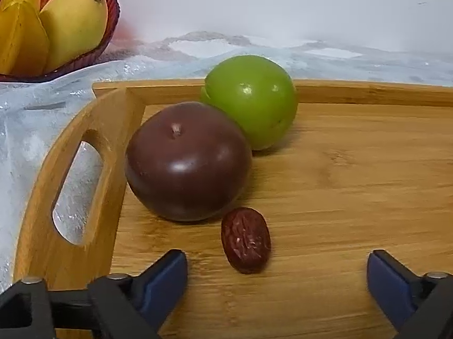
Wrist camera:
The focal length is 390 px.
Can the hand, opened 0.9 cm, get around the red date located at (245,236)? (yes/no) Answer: No
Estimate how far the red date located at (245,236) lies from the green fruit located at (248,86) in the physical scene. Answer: Roughly 9.2 cm
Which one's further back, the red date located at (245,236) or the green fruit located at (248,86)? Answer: The green fruit
